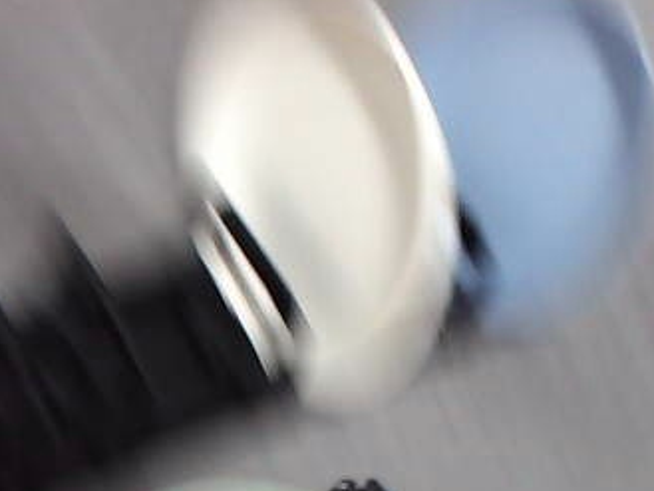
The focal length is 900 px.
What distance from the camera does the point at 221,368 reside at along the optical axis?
511 mm

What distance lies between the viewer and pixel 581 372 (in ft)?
1.913

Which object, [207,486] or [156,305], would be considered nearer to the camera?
[207,486]

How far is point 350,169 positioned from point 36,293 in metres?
0.201

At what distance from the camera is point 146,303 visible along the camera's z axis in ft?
1.792

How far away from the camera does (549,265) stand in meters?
0.546

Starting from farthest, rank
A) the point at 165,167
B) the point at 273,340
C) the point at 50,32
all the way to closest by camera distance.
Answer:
the point at 50,32 > the point at 165,167 > the point at 273,340

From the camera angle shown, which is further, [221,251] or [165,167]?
[165,167]

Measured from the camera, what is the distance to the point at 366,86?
1.528 feet

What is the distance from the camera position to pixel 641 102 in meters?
0.519

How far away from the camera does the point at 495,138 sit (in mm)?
586

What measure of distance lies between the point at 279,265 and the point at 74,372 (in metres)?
0.130

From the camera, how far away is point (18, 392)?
18.49 inches

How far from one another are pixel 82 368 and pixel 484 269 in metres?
0.252

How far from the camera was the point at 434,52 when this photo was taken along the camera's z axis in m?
0.615

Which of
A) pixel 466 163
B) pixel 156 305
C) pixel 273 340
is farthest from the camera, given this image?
pixel 466 163

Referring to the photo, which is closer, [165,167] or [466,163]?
[466,163]

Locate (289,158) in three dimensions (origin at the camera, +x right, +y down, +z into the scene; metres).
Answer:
(-0.022, -0.050, 0.527)

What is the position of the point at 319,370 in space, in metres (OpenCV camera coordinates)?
(-0.005, 0.070, 0.503)

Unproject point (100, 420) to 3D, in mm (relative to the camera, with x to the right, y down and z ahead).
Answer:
(-118, 91, 469)

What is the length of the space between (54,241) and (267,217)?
0.140m

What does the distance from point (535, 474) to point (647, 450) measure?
8.1cm

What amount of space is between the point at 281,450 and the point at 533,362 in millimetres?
183
